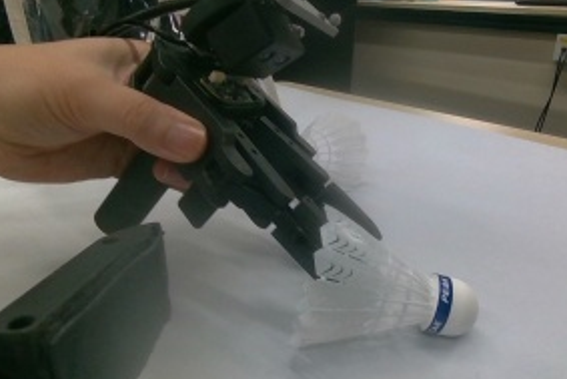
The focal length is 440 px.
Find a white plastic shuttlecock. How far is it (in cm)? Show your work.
Pixel: (335, 135)
Edges: (314, 120), (364, 169)
Apparent size = sqrt((364 - 314)^2 + (169 - 120)^2) = 70 px
True size: about 5.5 cm
Distance from the camera = focal length * true size / apparent size = 440 * 5.5 / 70 = 34.6 cm
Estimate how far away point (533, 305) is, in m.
0.21
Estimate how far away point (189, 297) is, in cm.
22.2
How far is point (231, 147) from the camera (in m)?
0.18
